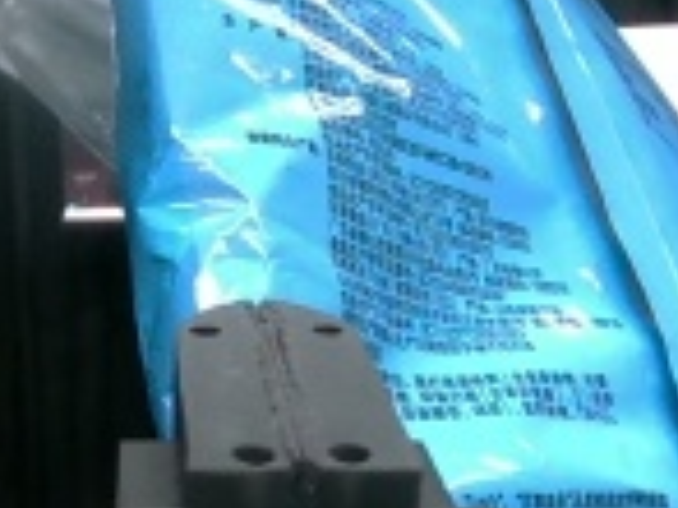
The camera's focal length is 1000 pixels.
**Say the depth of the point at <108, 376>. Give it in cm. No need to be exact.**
210 cm.

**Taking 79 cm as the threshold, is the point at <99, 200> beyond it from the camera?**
Yes.

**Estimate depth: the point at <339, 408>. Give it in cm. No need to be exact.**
9 cm.

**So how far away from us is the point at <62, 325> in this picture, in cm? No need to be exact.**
207 cm.

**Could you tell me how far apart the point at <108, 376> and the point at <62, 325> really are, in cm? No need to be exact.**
15 cm.

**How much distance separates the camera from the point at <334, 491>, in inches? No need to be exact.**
3 in.

